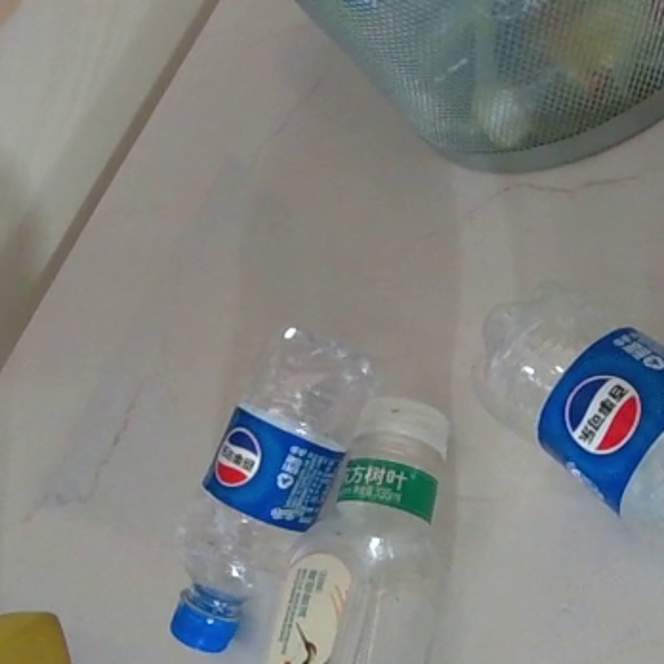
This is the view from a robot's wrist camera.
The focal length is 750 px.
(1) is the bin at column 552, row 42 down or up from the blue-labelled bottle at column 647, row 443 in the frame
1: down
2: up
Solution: 2: up
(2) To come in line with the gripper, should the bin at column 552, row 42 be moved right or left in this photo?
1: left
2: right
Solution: 1: left
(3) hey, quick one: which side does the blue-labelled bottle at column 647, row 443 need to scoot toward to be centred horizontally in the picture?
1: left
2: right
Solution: 1: left
